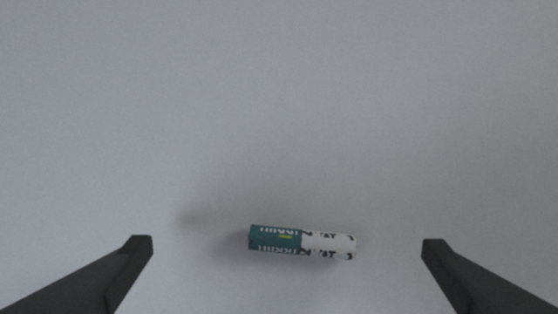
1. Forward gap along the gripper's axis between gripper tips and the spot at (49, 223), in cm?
Something like 2.0 cm.
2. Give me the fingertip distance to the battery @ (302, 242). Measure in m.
Approximately 0.013 m.
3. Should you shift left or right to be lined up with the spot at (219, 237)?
Left!
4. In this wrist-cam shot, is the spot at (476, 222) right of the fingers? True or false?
True.
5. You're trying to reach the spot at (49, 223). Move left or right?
Left for the spot at (49, 223).
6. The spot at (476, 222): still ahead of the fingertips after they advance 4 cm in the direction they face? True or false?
False.
